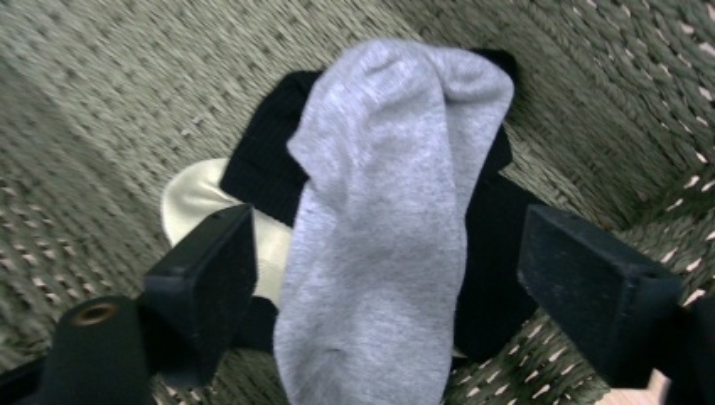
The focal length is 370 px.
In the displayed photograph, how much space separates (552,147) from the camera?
17.5 cm

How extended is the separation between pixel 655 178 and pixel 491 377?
0.120 meters

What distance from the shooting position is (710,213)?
0.135m

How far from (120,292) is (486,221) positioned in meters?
0.194

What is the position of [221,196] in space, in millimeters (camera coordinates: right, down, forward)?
(-66, -3, 179)

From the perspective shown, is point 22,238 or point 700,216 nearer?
point 700,216

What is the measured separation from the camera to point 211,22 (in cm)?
19.1

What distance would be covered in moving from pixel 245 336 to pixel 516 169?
15.8cm

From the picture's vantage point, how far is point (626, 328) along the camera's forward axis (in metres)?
0.062

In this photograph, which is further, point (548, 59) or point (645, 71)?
point (548, 59)

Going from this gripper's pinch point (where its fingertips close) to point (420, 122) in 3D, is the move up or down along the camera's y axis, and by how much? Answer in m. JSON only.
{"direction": "up", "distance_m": 0.036}

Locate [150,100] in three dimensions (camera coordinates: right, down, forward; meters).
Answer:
(-0.112, -0.055, 0.198)

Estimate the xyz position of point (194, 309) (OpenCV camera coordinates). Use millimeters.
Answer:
(-28, 19, 63)

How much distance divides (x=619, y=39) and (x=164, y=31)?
0.215 meters

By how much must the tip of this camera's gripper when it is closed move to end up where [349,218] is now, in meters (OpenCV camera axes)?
(-0.011, 0.000, 0.024)

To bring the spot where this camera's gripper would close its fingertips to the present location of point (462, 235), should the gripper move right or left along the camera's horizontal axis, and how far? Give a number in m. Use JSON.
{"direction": "right", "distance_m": 0.033}

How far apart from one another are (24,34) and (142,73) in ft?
0.237

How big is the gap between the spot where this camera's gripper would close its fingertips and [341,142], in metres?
0.036

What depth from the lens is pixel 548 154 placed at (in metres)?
0.176

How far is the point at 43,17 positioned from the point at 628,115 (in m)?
0.307

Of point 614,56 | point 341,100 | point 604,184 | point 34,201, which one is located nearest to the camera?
point 341,100

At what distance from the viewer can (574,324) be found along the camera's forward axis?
74 millimetres

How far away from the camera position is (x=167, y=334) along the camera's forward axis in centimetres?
6.4

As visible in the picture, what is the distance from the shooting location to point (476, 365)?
0.161 m

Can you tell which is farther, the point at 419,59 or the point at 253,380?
the point at 253,380

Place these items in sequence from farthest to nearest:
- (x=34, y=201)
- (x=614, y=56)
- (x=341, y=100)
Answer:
(x=34, y=201) > (x=614, y=56) > (x=341, y=100)

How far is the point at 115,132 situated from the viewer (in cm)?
20.1
